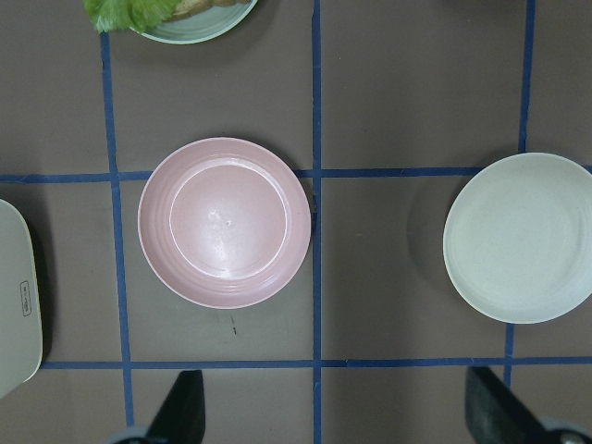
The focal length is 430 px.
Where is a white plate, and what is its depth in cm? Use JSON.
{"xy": [519, 240], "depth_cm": 51.7}
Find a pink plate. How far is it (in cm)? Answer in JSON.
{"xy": [225, 213], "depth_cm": 52.0}
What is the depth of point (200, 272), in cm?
52.9
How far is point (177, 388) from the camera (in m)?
0.132
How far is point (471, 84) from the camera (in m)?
0.499
